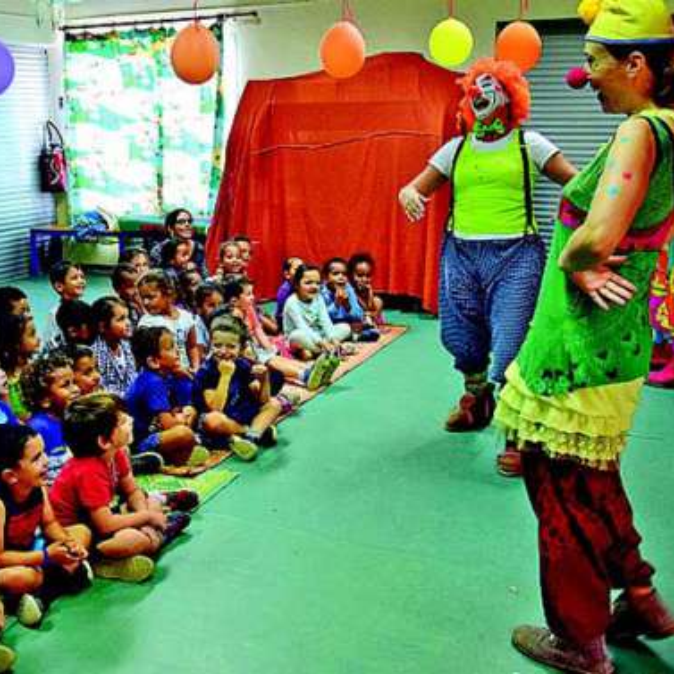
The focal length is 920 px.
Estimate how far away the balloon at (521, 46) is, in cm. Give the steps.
Endpoints: (522, 20), (522, 72)
Actual size ≈ 31.3 cm
Apparent size = 72 - 20 = 52 px
Depth = focal length · actual size / apparent size = 920 · 31.3 / 52 = 553.8 cm
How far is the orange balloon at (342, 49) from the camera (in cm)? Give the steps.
Endpoints: (342, 21), (342, 79)
Actual size ≈ 35.1 cm
Apparent size = 79 - 21 = 58 px
Depth = focal length · actual size / apparent size = 920 · 35.1 / 58 = 556.8 cm
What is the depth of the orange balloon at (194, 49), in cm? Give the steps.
Endpoints: (195, 21), (194, 85)
Actual size ≈ 37.6 cm
Apparent size = √((195 - 194)² + (85 - 21)²) = 64 px
Depth = focal length · actual size / apparent size = 920 · 37.6 / 64 = 540.5 cm
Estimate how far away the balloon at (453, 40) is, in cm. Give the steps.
Endpoints: (451, 17), (450, 68)
Actual size ≈ 31.2 cm
Apparent size = √((451 - 450)² + (68 - 17)²) = 51 px
Depth = focal length · actual size / apparent size = 920 · 31.2 / 51 = 562.8 cm
